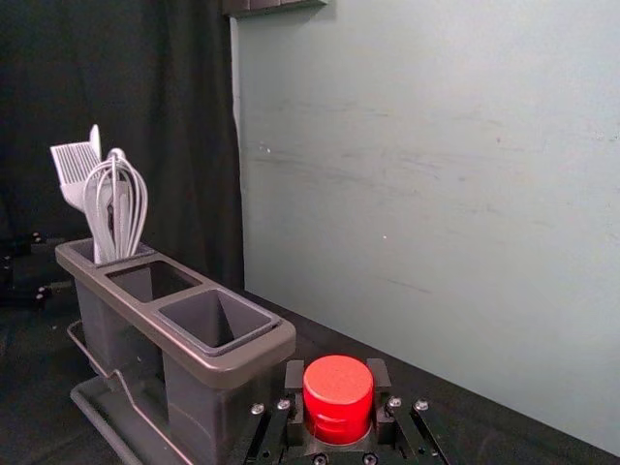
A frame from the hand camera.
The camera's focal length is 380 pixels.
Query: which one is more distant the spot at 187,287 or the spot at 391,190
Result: spot at 391,190
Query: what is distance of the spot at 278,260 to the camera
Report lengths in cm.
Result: 98.6
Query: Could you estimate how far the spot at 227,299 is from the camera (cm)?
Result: 25.8
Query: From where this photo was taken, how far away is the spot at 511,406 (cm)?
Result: 70.7
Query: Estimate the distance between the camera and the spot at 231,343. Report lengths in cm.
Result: 20.1
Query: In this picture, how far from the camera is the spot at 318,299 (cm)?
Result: 93.7
